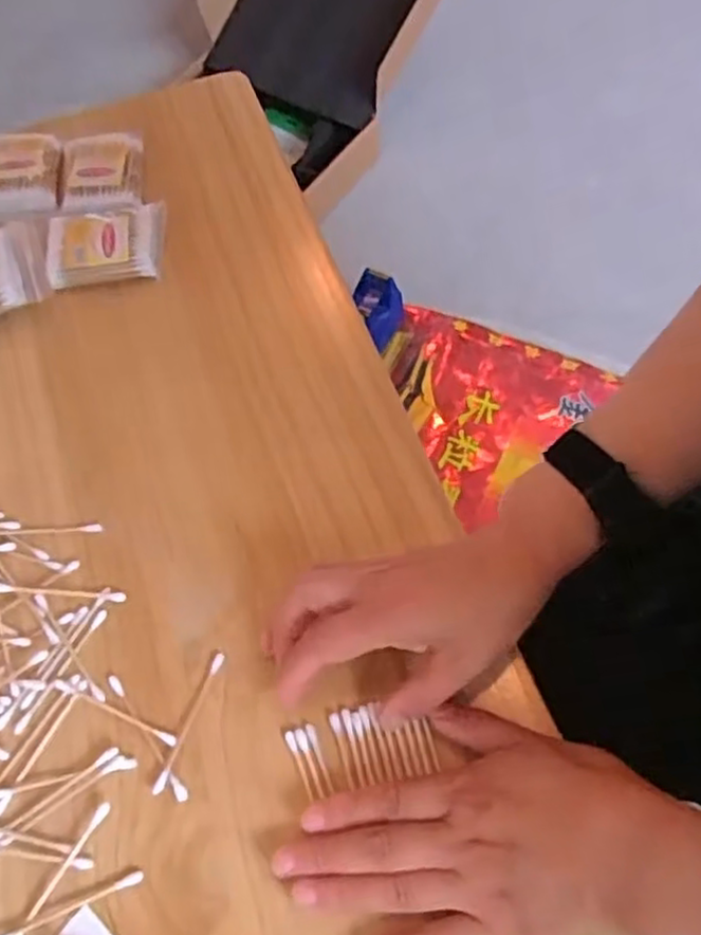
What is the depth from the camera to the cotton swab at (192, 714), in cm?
37.2
